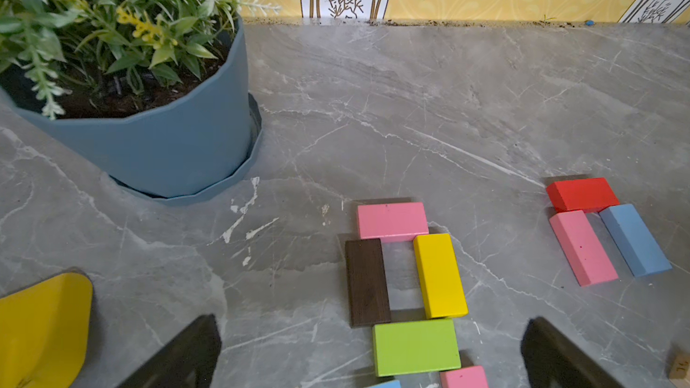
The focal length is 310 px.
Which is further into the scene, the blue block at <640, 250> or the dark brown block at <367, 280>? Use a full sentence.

Of the blue block at <640, 250> and the dark brown block at <367, 280>, the more remote from the camera is the blue block.

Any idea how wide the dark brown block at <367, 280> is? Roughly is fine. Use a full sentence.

The estimated width of the dark brown block at <367, 280> is 3 centimeters.

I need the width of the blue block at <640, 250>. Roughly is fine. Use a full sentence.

Measured across, the blue block at <640, 250> comes to 3 centimeters.

